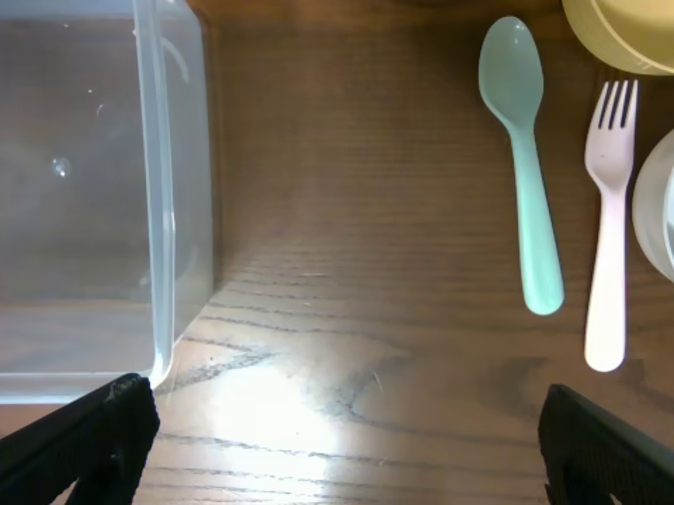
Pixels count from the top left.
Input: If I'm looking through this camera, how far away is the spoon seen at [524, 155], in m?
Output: Maybe 0.245 meters.
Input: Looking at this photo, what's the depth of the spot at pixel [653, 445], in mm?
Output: Its depth is about 68 millimeters.
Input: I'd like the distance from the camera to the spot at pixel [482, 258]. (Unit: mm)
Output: It's about 259 millimeters away.
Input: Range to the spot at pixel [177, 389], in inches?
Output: Around 10.9 inches.
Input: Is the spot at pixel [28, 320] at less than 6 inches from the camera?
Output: No.
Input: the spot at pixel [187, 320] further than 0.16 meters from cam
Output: Yes.
